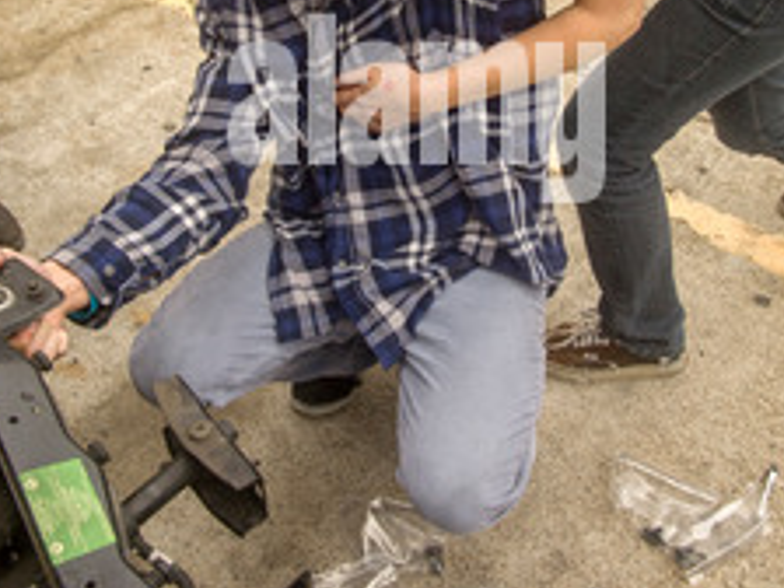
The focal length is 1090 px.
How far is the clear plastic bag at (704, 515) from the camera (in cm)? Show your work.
Opposite edges: (611, 488), (775, 488)
True size ~ 27.7 cm
Size in the image = 775 - 611 = 164 px
Distance = focal length * true size / size in the image = 1090 * 27.7 / 164 = 184.1 cm
